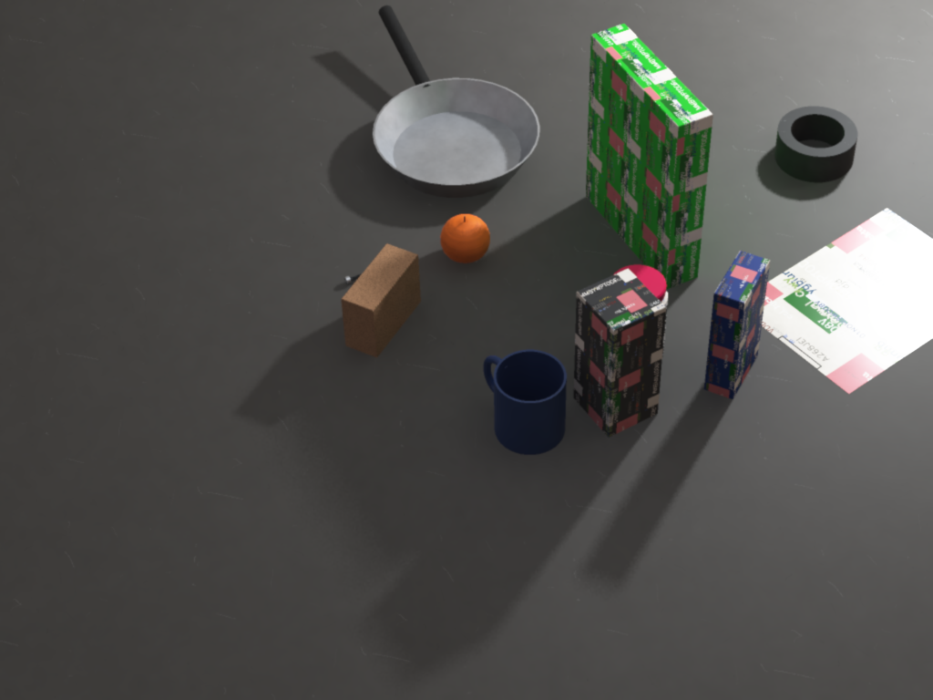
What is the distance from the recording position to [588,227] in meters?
2.564

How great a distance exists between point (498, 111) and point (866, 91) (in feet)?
1.810

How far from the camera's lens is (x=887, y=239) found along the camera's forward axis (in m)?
2.534

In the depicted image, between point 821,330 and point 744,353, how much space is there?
6.40 inches

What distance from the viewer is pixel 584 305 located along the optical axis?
2203 millimetres

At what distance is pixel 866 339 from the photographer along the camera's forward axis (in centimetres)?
240.3

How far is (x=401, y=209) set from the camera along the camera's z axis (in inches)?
102.33

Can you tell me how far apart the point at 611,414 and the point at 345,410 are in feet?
1.112

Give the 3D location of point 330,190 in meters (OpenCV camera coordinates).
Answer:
(-0.194, -0.228, 2.631)

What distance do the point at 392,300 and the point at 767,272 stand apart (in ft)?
1.575

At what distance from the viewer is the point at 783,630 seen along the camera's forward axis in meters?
2.091

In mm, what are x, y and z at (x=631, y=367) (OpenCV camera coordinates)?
(199, 21, 2226)

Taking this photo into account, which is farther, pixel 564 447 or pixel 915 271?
pixel 915 271

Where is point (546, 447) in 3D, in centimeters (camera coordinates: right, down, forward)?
(9.8, 12.0, 227.5)

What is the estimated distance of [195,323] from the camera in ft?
8.043

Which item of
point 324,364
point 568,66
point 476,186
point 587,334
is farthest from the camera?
point 568,66

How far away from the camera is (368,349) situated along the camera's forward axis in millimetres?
2396

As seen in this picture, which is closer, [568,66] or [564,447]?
[564,447]

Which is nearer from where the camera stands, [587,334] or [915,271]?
[587,334]

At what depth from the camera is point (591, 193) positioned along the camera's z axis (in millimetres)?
2585

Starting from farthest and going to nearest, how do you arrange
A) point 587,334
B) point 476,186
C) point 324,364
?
point 476,186
point 324,364
point 587,334

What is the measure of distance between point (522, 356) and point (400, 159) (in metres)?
0.510

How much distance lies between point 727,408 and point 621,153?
377 millimetres
